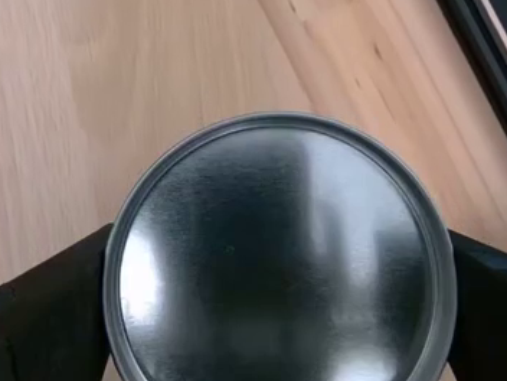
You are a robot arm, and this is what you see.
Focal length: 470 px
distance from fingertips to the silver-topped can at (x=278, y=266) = 0.016 m
